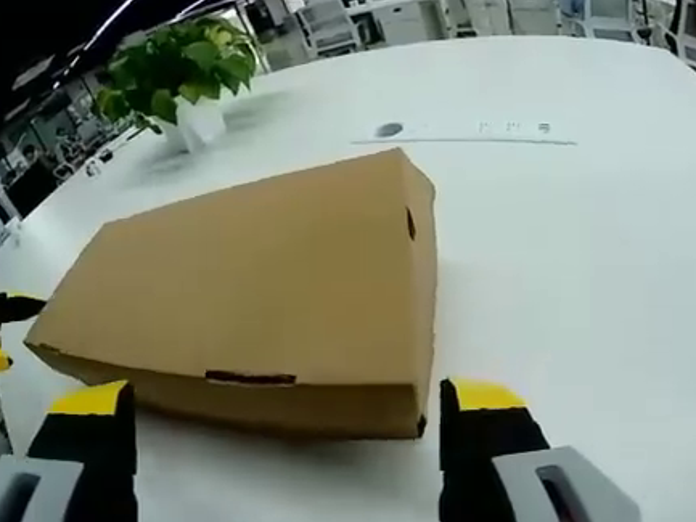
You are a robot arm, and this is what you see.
How distant is the spot at 547,283 from the closed cardboard box at pixel 253,283? Answer: Roughly 19.7 cm in a straight line.
the camera and the closed cardboard box at pixel 253,283 more than 10 cm apart? Answer: Yes.
The potted plant at pixel 182,69 is how far from the camera? Answer: Its depth is about 51.1 cm.
From the camera's point of view, is the spot at 460,410 or the spot at 547,283 farther away? Answer: That would be the spot at 547,283.
Camera-wise, the spot at 94,130 or the spot at 325,248, which is closer? Answer: The spot at 325,248 is closer to the camera.
